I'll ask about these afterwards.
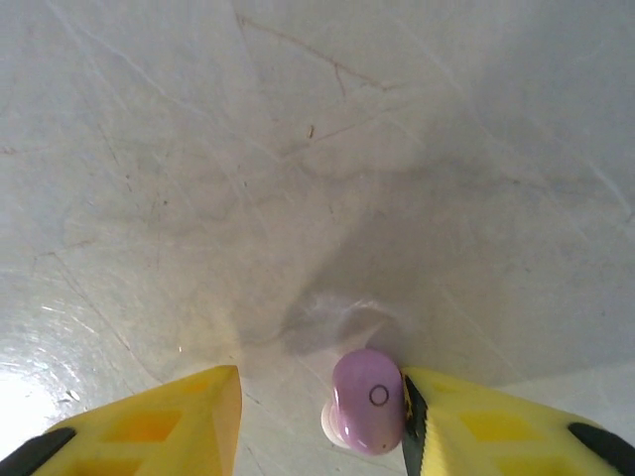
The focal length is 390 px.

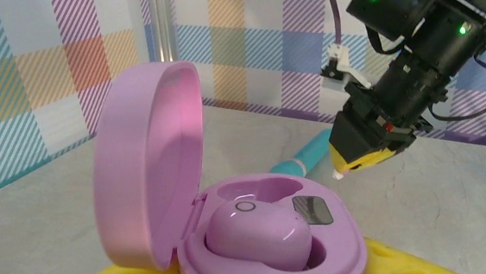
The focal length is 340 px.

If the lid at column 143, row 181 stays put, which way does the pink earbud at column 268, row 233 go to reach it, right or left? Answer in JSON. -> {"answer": "left"}
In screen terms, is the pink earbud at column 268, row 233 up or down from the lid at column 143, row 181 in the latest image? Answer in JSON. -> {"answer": "down"}
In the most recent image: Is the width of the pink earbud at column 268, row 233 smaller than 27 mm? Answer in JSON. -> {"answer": true}
